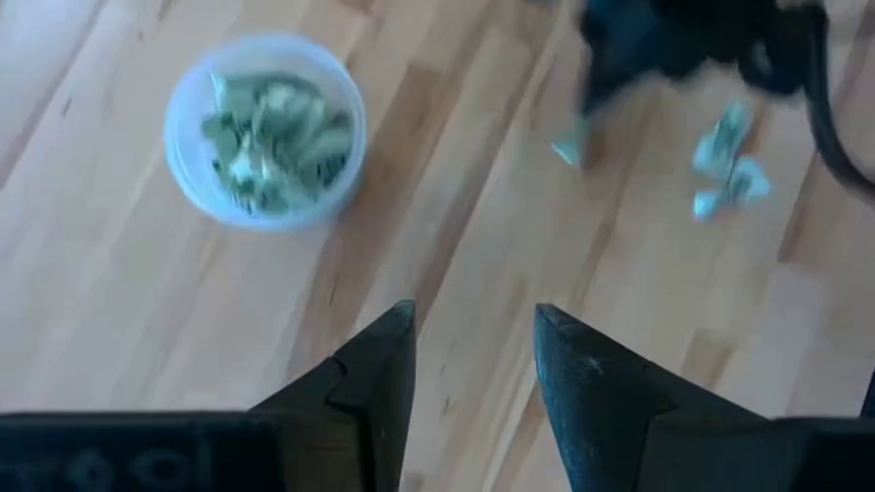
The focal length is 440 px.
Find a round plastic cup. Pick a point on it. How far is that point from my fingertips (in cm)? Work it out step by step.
Where the fingertips would meet: pixel (481, 327), depth ≈ 11.0 cm
Round plastic cup: pixel (271, 53), depth ≈ 24.1 cm
Forward = object depth - fingertip depth = 24.1 - 11.0 = 13.1 cm
Right of the fingertips ≈ -10.3 cm
Down from the fingertips ≈ -12.7 cm
Distance = √(forward² + right² + down²) = √(13.1² + (-10.3)² + (-12.7)²) = 21.0 cm
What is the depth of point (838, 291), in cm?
32.9
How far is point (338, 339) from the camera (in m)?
0.309
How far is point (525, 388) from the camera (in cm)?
31.2
